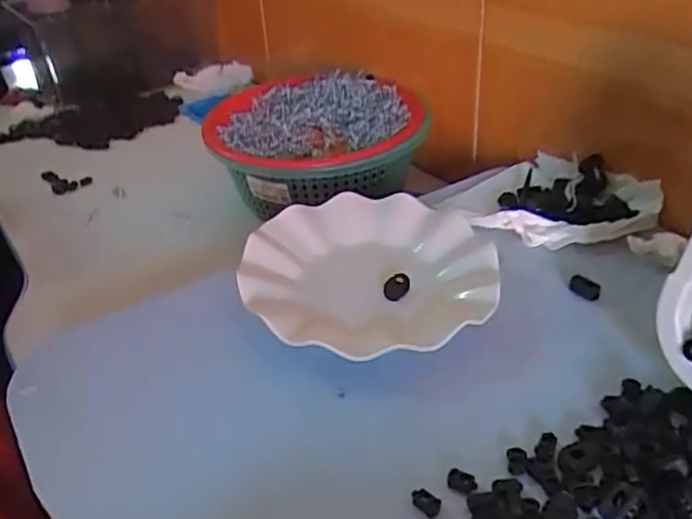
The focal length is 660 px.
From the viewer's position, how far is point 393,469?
1.195 feet

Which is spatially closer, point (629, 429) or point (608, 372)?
point (629, 429)

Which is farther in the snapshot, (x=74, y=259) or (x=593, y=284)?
(x=74, y=259)

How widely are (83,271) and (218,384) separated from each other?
322 millimetres

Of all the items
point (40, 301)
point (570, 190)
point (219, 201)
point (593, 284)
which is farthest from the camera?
point (219, 201)

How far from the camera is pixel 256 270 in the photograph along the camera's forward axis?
1.609 feet

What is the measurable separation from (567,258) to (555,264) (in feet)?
0.041

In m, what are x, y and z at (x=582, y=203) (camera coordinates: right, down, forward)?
(0.192, -0.046, 0.539)

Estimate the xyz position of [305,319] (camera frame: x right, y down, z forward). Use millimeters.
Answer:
(-27, 40, 442)

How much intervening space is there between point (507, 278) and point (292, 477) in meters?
0.209

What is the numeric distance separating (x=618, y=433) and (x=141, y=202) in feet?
1.961

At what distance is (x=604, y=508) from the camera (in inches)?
13.01

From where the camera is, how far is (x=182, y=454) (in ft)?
1.274

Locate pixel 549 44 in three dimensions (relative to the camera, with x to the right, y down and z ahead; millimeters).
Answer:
(192, -203, 626)

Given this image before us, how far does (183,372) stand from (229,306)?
0.055 metres

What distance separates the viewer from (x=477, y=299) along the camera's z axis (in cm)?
44.1

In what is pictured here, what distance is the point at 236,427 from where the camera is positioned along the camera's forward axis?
395 millimetres

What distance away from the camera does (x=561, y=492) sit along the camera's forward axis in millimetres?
341

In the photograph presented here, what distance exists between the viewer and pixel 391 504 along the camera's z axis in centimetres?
34.5

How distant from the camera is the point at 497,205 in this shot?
22.03 inches

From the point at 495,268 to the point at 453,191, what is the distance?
0.145 m

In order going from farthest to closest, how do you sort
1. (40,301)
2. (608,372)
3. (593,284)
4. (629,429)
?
(40,301) → (593,284) → (608,372) → (629,429)

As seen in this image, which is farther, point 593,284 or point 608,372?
point 593,284
